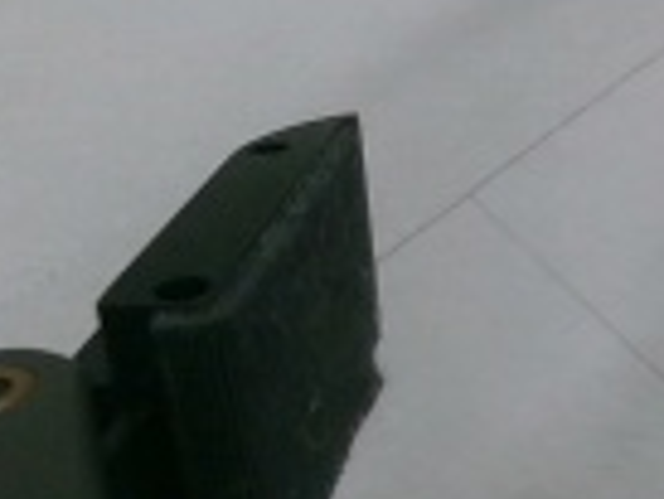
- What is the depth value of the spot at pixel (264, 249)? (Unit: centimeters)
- Its depth is about 8.7 cm.
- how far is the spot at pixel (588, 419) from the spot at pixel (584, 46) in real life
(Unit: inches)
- ~2.9 in
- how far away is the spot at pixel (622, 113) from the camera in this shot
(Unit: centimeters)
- Around 17.8 cm.
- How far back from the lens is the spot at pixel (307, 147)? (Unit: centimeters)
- Somewhere near 10.5 cm.
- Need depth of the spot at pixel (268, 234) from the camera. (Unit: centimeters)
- About 8.9 cm.
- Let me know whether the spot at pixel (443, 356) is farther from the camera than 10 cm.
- Yep
